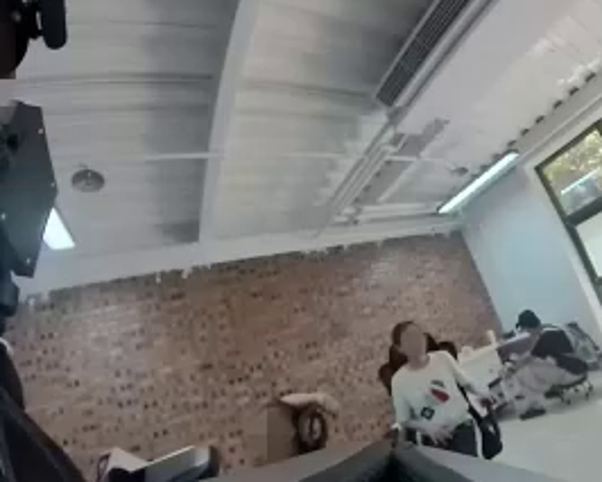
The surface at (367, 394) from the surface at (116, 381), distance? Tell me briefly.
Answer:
Going straight from the surface at (367, 394) to the surface at (116, 381) covers 3.97 m.
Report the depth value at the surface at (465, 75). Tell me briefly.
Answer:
The range from the camera to the surface at (465, 75) is 3.32 m.
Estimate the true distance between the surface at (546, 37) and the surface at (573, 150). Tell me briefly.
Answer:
The distance separating the surface at (546, 37) and the surface at (573, 150) is roughly 3.17 m.
